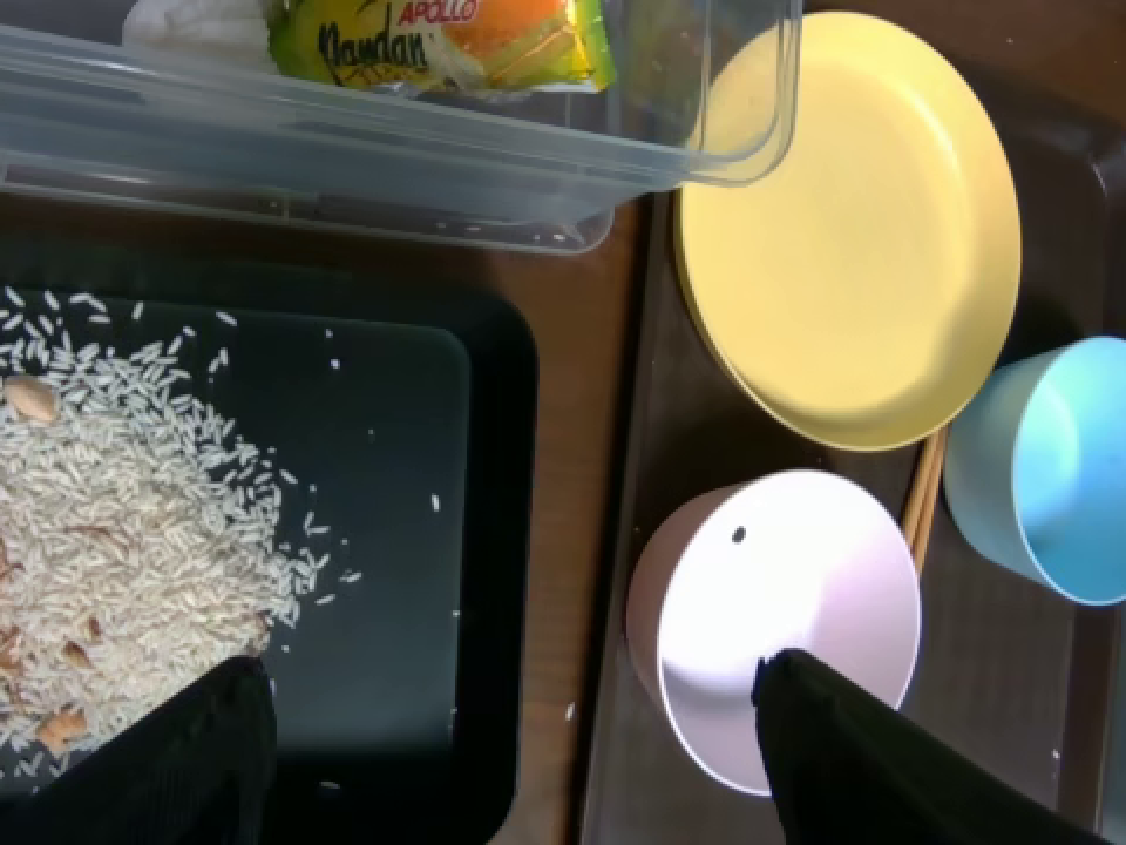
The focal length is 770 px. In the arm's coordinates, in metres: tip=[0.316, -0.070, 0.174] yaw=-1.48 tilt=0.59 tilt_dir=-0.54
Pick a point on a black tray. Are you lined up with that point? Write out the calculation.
Black tray: at (399, 430)
Going straight down, the gripper lands at: (312, 525)
Gap right in the image ≈ 0.031 m
Gap up in the image ≈ 0.033 m
Image right, in the arm's axes = (cos(yaw), sin(yaw)) = (cos(-1.48), sin(-1.48)) = (0.091, -0.996)
Image up, in the arm's axes = (-sin(yaw), cos(yaw)) = (0.996, 0.091)
Move = gap right × image right + gap up × image up = 0.031 × (0.091, -0.996) + 0.033 × (0.996, 0.091) = (0.036, -0.028) m
Target = tip + move = (0.316, -0.070) + (0.036, -0.028) = (0.352, -0.098) m
Distance to move = √(0.036² + (-0.028)²) = 0.046 m
Lined up (within 0.02 m)? 0.046 ≥ 0.02, so no
